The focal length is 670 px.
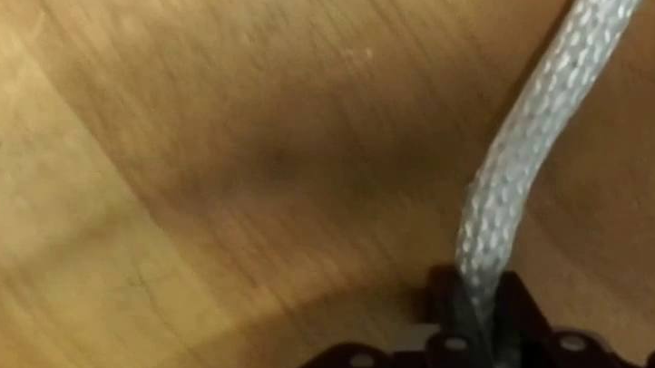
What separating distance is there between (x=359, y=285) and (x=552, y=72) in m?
0.070

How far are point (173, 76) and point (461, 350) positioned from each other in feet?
0.292

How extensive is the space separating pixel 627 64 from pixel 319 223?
0.286 feet

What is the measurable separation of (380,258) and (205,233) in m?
0.044

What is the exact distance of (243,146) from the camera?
0.525 ft

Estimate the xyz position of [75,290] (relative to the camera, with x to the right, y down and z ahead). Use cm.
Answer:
(-6.0, 2.6, 16.1)

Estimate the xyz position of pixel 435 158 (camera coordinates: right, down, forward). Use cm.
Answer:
(2.7, -0.6, 16.5)

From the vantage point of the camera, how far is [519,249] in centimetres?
17.1

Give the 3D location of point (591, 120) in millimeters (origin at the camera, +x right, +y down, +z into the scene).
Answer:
(67, -16, 168)

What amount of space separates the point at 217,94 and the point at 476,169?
66mm

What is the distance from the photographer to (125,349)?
0.538 ft

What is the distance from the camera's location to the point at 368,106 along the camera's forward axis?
16.2cm

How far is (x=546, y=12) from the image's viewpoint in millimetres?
163

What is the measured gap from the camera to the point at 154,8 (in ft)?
0.505

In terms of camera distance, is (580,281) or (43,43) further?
(580,281)

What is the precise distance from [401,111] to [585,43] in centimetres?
4.6

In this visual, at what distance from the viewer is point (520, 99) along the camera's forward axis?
162 mm

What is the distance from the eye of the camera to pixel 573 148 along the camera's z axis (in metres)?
0.168

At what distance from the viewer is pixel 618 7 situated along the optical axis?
158 millimetres
